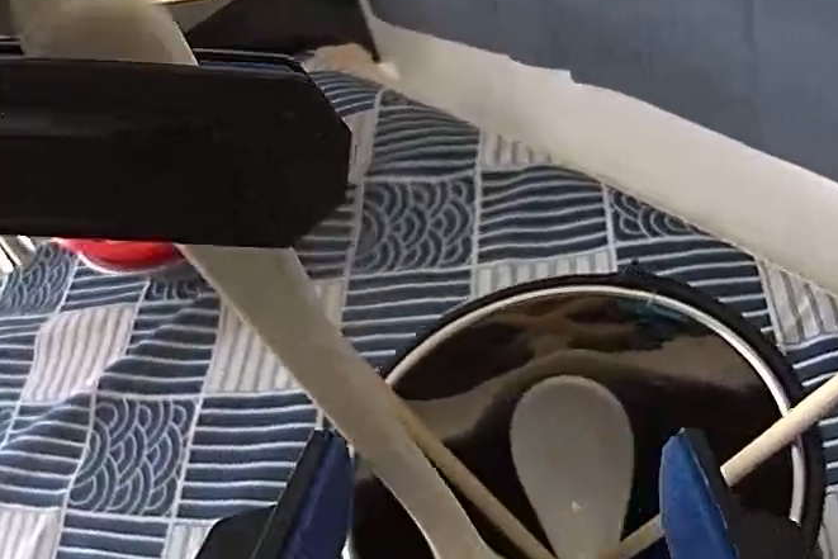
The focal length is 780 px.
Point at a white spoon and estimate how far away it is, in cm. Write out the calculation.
Position in the image: (571, 429)
Edge pixels: (524, 490), (634, 448)
Apparent size = √((634 − 524)² + (490 − 448)²) = 118 px
Actual size ≈ 3.3 cm
Depth = focal length × actual size / apparent size = 780 × 3.3 / 118 = 21.8 cm
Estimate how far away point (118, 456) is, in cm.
37.9
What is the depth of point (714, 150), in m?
0.449
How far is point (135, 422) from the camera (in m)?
0.393
